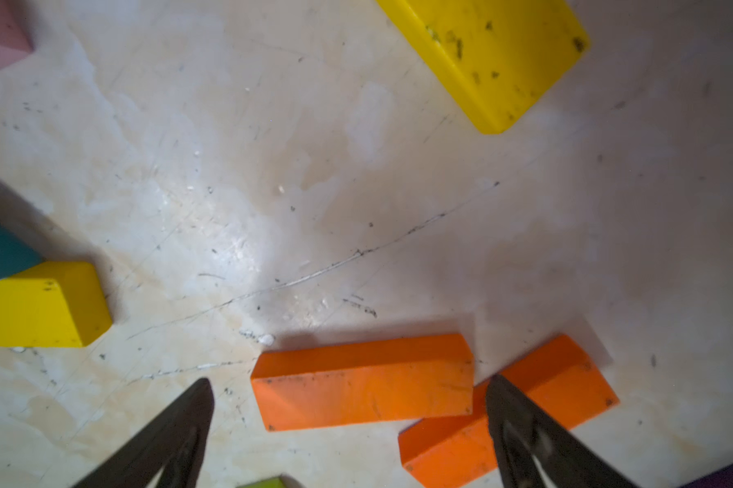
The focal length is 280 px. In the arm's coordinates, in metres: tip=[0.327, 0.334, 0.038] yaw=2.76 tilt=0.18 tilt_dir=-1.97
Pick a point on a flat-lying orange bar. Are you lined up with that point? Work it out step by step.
Flat-lying orange bar: at (404, 378)
Where the gripper would land: (342, 361)
Offset right in the picture ≈ 0.025 m
Offset up in the picture ≈ -0.005 m
Picture right, in the arm's axes = (cos(yaw), sin(yaw)) = (cos(2.76), sin(2.76)) = (-0.928, 0.372)
Picture up, in the arm's axes = (-sin(yaw), cos(yaw)) = (-0.372, -0.928)
Move = offset right × picture right + offset up × picture up = 0.025 × (-0.928, 0.372) + (-0.005) × (-0.372, -0.928) = (-0.021, 0.014) m
New position = tip + move = (0.327, 0.334) + (-0.021, 0.014) = (0.306, 0.348) m
Distance to move = √((-0.021)² + 0.014²) = 0.025 m
Lined up (within 0.02 m)? 0.025 ≥ 0.02, so no
